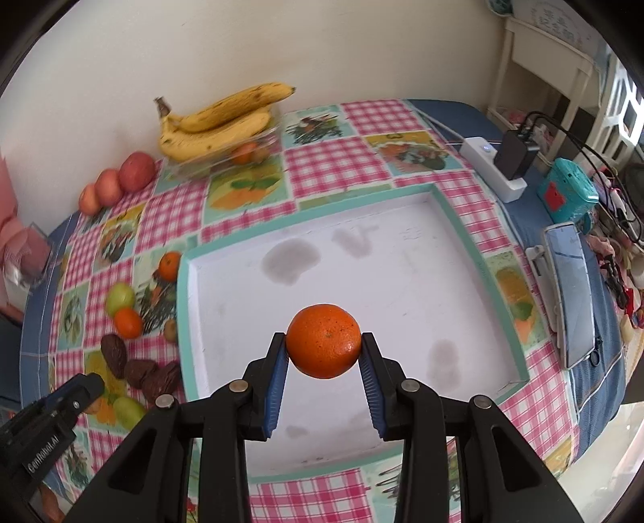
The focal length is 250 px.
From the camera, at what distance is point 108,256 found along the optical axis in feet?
0.972

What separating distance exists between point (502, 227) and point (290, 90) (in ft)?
1.143

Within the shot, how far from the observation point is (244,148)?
11.32 inches

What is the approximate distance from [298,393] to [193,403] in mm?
141

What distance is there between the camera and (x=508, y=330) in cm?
17.9

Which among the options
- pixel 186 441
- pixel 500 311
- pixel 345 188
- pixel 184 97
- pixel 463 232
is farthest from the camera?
pixel 184 97

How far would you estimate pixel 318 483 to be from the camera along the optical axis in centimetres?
16.1

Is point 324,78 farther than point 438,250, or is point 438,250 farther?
point 324,78

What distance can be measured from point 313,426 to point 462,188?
322 millimetres

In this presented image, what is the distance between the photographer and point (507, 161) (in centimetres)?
23.6

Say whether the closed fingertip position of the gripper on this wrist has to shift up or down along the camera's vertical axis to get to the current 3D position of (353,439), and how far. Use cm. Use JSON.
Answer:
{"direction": "down", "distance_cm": 10.3}

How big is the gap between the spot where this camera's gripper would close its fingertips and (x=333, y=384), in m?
0.091

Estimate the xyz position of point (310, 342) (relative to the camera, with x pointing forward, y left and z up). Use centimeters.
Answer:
(10.5, 0.5, -2.9)

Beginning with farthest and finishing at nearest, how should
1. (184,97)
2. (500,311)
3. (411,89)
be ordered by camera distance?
(411,89) → (184,97) → (500,311)

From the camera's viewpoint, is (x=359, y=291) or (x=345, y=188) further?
(x=345, y=188)

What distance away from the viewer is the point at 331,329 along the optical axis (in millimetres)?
107

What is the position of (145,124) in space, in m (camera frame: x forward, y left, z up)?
(0.326, 0.347, 0.301)

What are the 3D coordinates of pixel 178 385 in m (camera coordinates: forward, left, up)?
(0.210, 0.149, -0.114)

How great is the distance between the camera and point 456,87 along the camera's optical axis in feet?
1.229

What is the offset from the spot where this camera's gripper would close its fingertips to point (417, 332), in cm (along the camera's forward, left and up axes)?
(8.1, -8.7, -1.4)

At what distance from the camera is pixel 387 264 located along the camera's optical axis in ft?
0.794

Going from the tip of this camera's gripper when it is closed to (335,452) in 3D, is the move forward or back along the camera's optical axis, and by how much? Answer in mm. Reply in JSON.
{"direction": "forward", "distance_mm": 44}

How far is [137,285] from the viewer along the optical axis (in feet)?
0.882

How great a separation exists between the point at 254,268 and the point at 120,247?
25.9cm

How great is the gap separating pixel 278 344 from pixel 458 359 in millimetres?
177

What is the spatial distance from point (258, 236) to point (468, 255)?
0.726 ft

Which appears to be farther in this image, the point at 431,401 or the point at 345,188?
the point at 345,188
